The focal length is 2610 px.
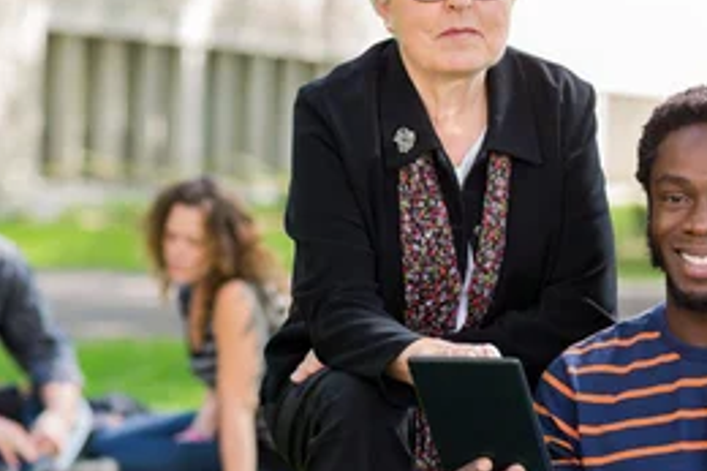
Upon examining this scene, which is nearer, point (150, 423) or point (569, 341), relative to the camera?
point (569, 341)

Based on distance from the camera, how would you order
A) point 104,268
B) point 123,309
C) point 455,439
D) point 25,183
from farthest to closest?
point 25,183
point 104,268
point 123,309
point 455,439

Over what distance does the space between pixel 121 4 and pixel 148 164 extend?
2.25 metres

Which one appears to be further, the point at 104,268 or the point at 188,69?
the point at 188,69

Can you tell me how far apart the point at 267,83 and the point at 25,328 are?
2915 cm

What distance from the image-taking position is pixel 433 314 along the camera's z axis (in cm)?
489

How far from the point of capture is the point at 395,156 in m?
4.83

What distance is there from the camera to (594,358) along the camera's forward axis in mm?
4598

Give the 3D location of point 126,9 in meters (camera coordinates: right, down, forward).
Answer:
(-2.99, -2.97, 34.37)

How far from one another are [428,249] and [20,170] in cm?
2740

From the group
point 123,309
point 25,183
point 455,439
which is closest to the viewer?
point 455,439

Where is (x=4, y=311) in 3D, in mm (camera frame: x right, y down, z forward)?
(-1252, 272, 9304)

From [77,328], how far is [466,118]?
1264 cm

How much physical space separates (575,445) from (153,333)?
1259 centimetres

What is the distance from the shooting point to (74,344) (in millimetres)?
16000

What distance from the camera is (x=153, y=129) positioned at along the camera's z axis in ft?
116

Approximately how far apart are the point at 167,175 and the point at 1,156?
365 centimetres

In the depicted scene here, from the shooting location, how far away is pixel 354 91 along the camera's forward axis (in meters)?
4.87

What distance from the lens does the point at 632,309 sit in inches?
771

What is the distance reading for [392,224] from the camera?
4851 millimetres

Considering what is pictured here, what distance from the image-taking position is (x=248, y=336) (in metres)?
8.96

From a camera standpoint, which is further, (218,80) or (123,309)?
(218,80)

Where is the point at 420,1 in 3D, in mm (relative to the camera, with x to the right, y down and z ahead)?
(122, -428, 4808)
